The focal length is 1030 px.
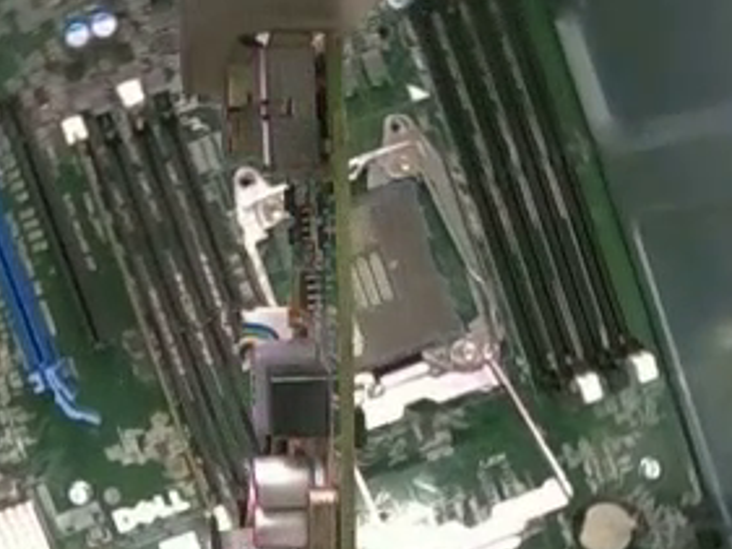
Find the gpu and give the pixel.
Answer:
(293,349)

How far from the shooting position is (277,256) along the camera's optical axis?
1.174 ft

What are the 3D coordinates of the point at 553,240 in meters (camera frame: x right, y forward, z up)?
(0.064, 0.373, 0.011)

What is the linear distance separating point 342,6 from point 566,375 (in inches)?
10.72

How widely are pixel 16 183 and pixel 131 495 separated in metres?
0.116

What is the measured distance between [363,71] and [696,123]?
0.367ft

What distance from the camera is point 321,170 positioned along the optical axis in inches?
5.02

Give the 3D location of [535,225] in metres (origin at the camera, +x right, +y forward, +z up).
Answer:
(0.058, 0.372, 0.017)

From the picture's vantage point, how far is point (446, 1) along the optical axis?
1.195ft

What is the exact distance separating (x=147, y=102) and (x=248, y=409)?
11.0cm

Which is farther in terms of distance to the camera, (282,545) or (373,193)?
(373,193)

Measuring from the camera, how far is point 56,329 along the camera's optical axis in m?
0.344

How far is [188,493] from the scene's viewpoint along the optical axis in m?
0.354

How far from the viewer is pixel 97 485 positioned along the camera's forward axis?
34.8 cm

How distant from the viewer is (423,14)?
1.196 feet

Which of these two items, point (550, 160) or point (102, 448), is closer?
point (102, 448)

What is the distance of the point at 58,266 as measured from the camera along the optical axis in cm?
33.6

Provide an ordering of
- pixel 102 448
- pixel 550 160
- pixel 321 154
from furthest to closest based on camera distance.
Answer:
1. pixel 550 160
2. pixel 102 448
3. pixel 321 154
